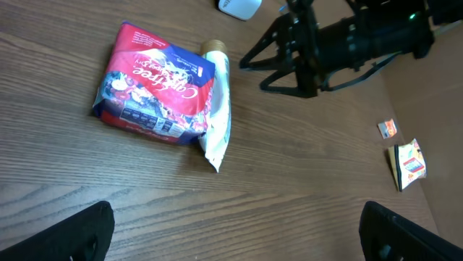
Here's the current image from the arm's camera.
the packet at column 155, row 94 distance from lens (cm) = 28
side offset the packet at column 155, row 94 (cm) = left: 9
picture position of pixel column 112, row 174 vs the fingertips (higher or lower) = higher
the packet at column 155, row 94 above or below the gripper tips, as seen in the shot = above
